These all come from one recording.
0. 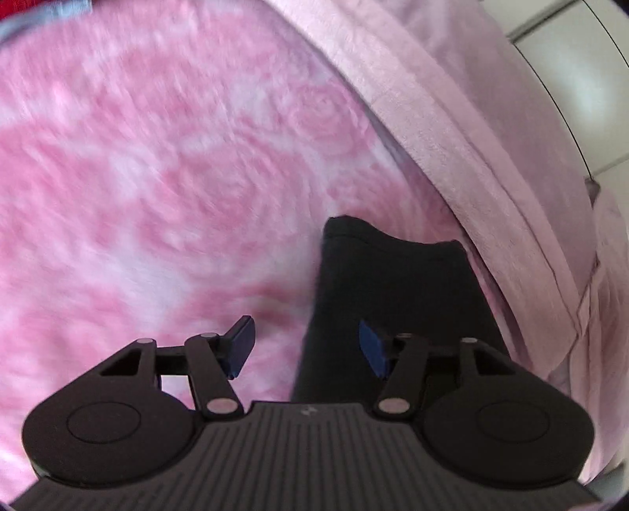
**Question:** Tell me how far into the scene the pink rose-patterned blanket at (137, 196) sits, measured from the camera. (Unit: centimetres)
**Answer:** 13.1 centimetres

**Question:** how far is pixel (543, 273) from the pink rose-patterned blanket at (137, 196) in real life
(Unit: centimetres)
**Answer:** 38.2 centimetres

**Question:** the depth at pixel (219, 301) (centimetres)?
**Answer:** 14.0 centimetres

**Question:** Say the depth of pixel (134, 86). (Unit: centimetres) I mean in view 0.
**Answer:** 14.4 centimetres

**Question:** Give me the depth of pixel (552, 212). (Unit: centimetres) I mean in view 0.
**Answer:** 22.6 centimetres

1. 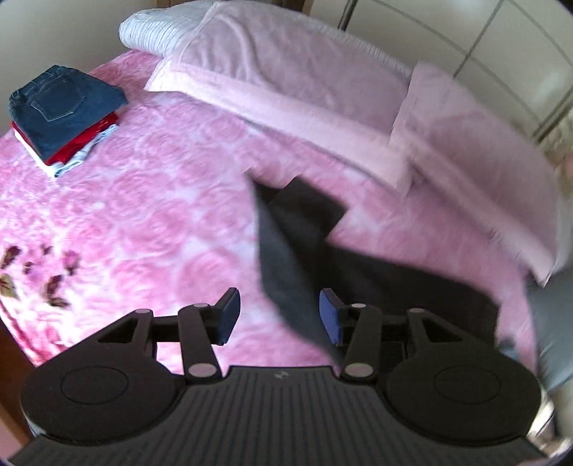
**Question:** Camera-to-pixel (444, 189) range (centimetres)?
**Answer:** 58.6 centimetres

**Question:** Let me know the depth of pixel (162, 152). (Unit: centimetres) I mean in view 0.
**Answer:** 14.5 centimetres

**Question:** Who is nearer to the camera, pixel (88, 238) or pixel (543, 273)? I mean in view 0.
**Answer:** pixel (88, 238)

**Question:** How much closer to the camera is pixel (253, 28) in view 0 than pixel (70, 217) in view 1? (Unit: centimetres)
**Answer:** 18.9 centimetres

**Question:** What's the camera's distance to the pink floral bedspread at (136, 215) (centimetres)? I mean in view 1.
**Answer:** 45.3 centimetres

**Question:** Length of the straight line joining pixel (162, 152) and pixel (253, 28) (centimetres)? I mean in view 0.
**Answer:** 17.3 centimetres

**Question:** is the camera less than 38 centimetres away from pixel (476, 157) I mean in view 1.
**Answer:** no

